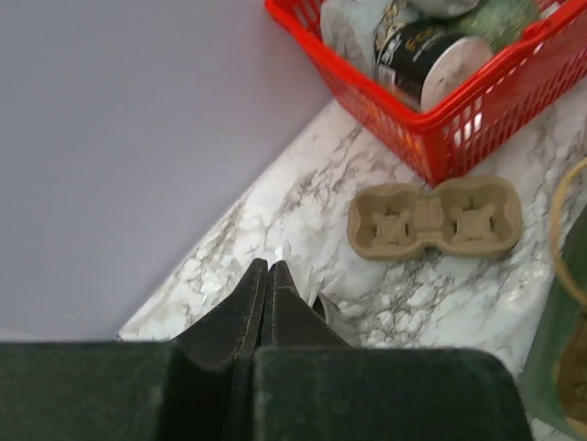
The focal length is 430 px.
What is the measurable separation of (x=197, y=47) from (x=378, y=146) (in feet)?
1.052

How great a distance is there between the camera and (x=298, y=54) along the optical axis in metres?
0.663

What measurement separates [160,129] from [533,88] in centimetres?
48.0

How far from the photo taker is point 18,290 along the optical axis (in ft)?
1.885

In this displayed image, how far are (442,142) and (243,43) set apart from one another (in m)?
0.303

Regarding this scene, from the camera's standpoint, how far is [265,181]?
2.475ft

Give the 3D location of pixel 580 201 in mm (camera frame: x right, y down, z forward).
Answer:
(374, -24, 556)

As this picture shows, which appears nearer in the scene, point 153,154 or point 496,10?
point 496,10

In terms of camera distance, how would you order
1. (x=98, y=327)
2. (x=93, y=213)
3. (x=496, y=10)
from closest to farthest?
(x=496, y=10)
(x=93, y=213)
(x=98, y=327)

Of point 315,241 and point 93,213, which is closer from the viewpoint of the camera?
point 93,213

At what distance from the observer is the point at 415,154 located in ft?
1.795

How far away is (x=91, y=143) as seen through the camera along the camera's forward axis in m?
0.524

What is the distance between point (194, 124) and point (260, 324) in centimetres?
55.9

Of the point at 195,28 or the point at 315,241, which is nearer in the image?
the point at 195,28

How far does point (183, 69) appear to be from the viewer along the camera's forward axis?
1.801ft

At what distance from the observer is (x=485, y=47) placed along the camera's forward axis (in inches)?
18.92

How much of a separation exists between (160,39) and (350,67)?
0.231 metres

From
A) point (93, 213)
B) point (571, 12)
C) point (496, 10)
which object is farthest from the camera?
point (93, 213)

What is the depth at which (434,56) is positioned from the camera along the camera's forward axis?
0.473m

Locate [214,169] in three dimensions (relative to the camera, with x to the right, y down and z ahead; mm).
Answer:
(-127, -83, 686)

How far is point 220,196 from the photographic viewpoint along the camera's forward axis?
2.401 ft

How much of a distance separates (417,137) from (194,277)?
44.1 cm

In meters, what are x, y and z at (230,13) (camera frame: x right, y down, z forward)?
(-0.082, -0.267, 0.547)
